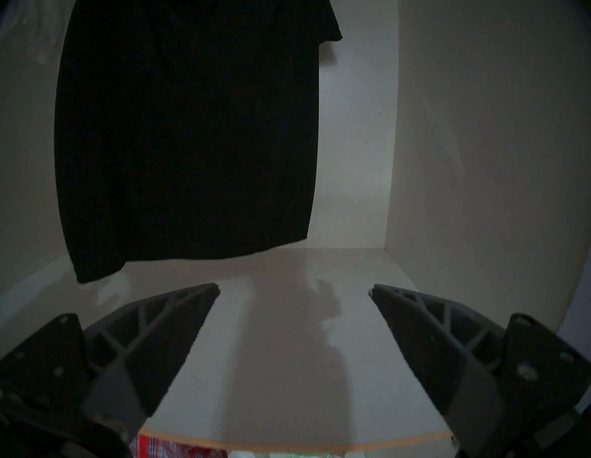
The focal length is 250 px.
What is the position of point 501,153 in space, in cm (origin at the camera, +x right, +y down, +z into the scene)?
(25.3, -9.1, 25.9)

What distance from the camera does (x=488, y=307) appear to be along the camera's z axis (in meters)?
0.291

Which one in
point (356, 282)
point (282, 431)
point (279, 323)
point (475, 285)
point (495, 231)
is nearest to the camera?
point (282, 431)

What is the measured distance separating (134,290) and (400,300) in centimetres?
56.6

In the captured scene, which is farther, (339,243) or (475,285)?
(339,243)

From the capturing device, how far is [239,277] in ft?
1.818

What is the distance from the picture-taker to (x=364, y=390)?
289 mm

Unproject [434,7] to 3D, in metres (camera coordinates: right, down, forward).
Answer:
(0.253, -0.401, 0.343)

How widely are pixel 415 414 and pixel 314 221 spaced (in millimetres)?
490

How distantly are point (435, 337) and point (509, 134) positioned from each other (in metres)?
0.306

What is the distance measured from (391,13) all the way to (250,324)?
0.756 m

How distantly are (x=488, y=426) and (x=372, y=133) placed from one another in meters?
0.635

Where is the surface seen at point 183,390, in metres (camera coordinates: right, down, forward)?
(-0.142, 0.207, 0.287)

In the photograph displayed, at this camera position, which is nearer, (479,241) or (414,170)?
(479,241)

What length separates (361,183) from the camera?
0.634 m

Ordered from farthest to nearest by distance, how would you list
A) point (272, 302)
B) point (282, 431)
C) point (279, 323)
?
point (272, 302) → point (279, 323) → point (282, 431)

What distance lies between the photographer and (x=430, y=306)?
0.280 feet

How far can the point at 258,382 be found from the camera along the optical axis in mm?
304

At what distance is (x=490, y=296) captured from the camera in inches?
11.36

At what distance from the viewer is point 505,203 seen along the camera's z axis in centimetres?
26.1

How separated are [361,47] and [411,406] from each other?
2.290 feet

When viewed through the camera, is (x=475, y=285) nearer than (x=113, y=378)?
No

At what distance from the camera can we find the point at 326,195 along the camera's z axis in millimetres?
647
